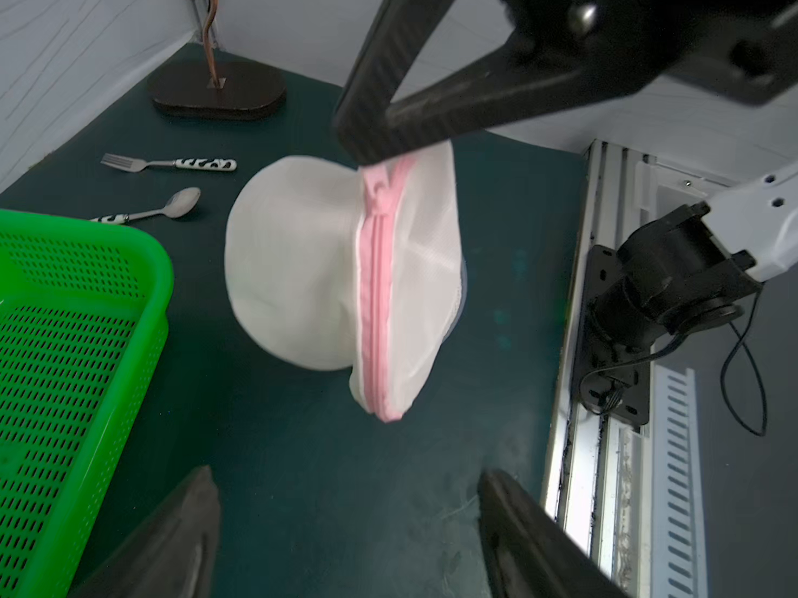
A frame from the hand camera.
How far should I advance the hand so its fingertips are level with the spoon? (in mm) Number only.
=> 392
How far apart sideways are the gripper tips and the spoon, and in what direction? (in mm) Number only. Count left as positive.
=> +214
